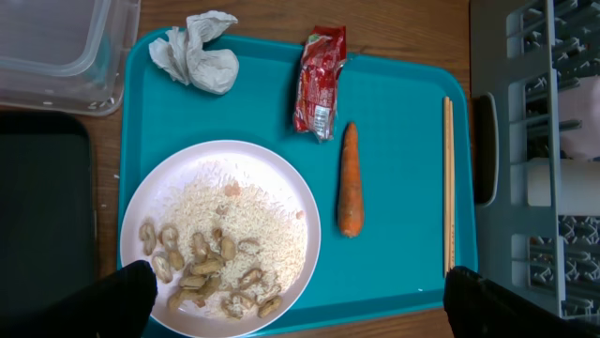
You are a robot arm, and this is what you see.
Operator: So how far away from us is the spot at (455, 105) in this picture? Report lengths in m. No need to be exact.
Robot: 0.42 metres
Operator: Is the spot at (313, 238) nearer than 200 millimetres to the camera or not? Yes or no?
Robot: no
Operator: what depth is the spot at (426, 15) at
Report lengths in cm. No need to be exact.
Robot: 43 centimetres
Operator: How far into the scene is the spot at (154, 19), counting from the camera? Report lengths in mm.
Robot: 308 millimetres
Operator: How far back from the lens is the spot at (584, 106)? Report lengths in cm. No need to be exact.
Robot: 39 centimetres
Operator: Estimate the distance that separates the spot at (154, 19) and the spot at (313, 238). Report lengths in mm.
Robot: 279 millimetres
